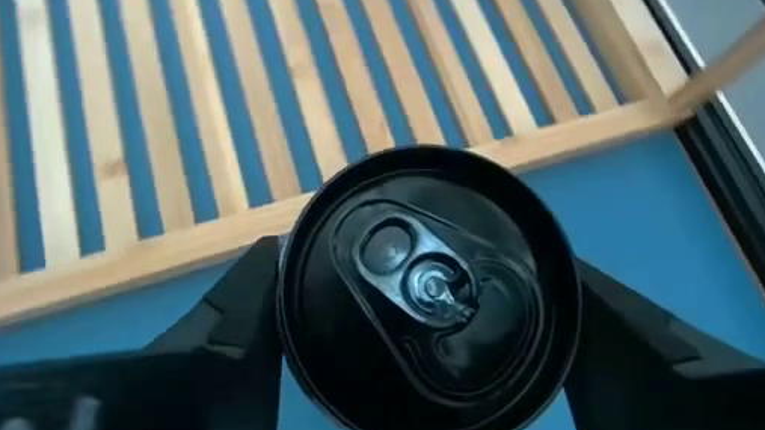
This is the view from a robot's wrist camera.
wrist view, how much up or down to line the jaws with the dark-topped can at (426,276)? Report lengths in cm. Answer: Up 0.9 cm
